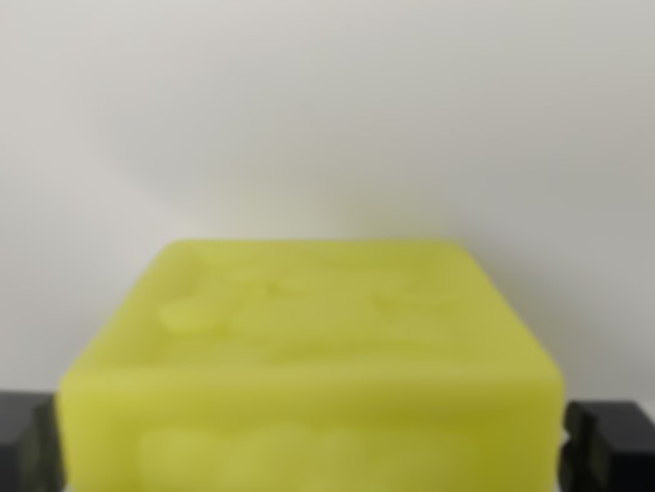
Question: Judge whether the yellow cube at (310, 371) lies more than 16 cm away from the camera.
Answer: no

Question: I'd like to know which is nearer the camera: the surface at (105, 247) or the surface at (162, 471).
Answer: surface at (162, 471)

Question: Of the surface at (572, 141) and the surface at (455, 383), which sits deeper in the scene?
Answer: surface at (572, 141)

